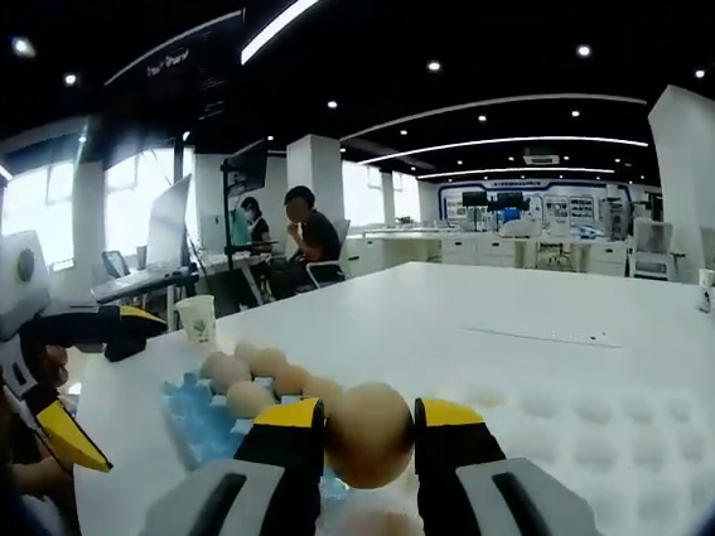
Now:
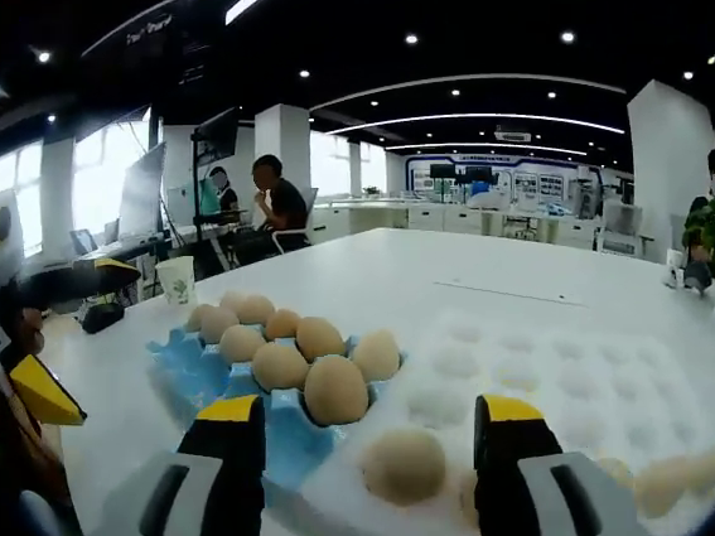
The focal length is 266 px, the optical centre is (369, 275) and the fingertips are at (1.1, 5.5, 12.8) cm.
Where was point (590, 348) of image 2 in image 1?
[618, 403]
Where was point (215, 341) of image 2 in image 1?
[223, 392]
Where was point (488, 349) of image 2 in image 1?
[507, 412]
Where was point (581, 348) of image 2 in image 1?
[607, 405]
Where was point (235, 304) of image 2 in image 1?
[247, 355]
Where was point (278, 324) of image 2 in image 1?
[286, 381]
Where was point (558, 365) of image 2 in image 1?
[580, 427]
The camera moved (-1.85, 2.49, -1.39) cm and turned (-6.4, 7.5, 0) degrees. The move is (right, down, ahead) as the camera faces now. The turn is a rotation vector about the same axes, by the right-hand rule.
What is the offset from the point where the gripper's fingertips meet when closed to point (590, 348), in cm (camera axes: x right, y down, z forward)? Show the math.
Same point in image 1: (618, 403)
Lens distortion: too large to triangulate
Estimated depth ≈ 17.6 cm
Right of the camera ≈ 20.6 cm
Down from the camera ≈ 6.8 cm
Offset = (right, down, depth) − fingertips = (20.6, 6.8, 17.6) − (1.1, 5.5, 12.8) = (19.5, 1.3, 4.8) cm
Between the fingers? no
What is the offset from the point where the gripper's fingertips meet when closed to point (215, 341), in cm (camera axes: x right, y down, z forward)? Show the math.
Same point in image 1: (223, 392)
Lens distortion: too large to triangulate
Estimated depth ≈ 20.5 cm
Right of the camera ≈ -13.8 cm
Down from the camera ≈ 5.8 cm
Offset = (right, down, depth) − fingertips = (-13.8, 5.8, 20.5) − (1.1, 5.5, 12.8) = (-14.9, 0.3, 7.7) cm
Between the fingers? no
